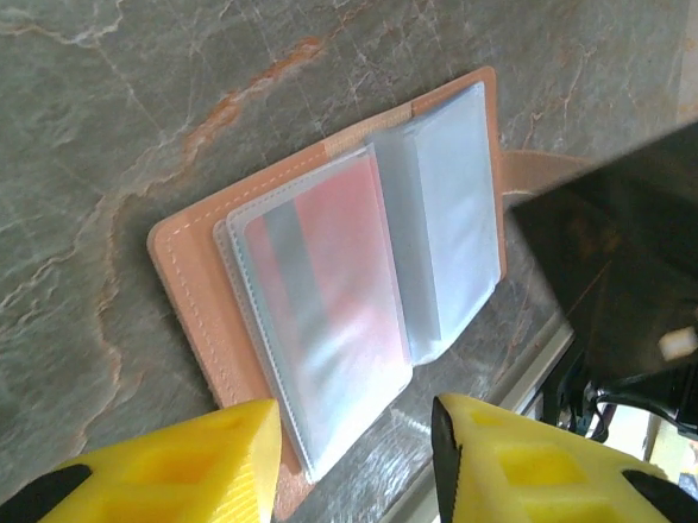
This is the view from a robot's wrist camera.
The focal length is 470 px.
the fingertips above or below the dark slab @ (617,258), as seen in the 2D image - below
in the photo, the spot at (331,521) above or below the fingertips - below
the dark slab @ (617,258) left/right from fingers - 0.089 m right
